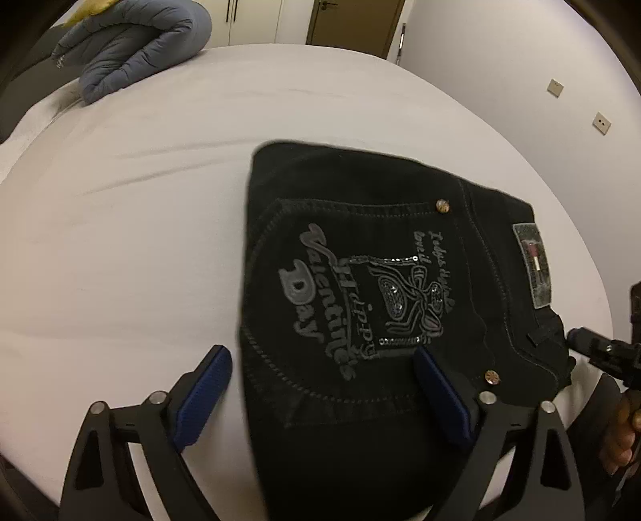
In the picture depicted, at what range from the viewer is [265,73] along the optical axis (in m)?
0.37

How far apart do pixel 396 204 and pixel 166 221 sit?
0.486ft

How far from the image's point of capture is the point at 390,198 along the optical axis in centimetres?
14.4

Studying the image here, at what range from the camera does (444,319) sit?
119mm

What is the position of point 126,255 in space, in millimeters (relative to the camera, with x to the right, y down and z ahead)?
(-120, -13, 116)

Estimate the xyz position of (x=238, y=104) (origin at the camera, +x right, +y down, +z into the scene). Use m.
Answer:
(-0.110, -0.229, 0.256)

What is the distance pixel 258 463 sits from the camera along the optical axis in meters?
0.08

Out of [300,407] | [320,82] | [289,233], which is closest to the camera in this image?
[300,407]

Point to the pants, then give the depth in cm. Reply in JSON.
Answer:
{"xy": [373, 289], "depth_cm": 11.8}

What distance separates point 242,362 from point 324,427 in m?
0.04

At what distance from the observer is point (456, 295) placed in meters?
0.13

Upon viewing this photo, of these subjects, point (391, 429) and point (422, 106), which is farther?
point (422, 106)

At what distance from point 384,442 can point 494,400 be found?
4.8 cm

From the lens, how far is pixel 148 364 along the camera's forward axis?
8.9cm

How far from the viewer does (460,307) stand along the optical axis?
0.12 metres

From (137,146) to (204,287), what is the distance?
21.3 centimetres

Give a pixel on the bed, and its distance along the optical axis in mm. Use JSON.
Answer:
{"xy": [120, 241], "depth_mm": 121}

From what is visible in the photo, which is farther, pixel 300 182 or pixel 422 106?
pixel 422 106

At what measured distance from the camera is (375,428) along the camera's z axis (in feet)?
0.28
